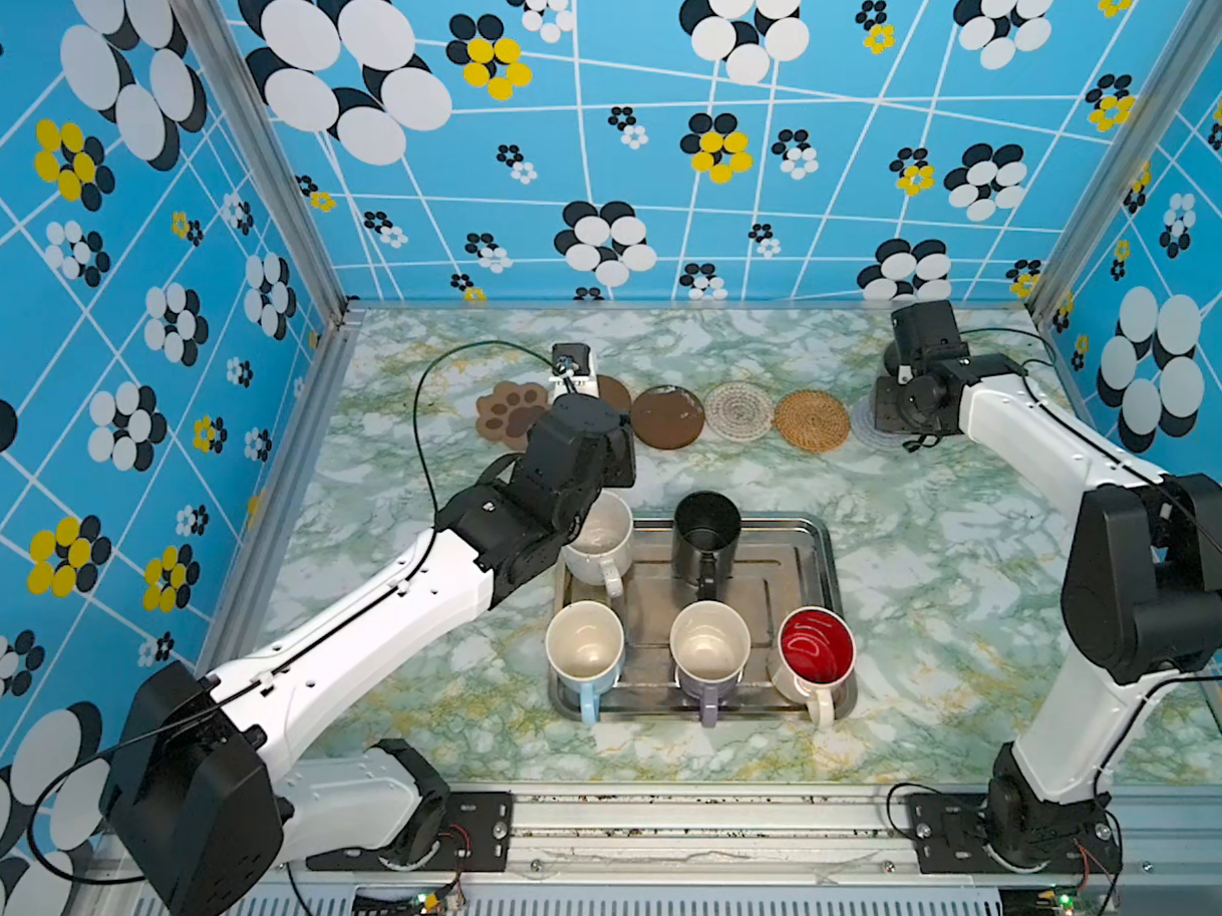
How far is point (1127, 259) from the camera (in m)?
1.062
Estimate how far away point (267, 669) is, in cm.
44.1
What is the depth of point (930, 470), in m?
1.030
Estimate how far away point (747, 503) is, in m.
1.000
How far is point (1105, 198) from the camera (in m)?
1.058
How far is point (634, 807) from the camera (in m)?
0.785
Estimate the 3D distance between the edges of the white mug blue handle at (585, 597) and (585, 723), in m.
0.123
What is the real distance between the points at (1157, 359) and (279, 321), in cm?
124.9
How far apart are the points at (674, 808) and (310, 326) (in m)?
0.899
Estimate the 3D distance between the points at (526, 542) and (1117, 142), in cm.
98.4
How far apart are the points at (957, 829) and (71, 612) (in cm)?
90.5
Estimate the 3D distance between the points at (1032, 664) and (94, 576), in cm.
102.4
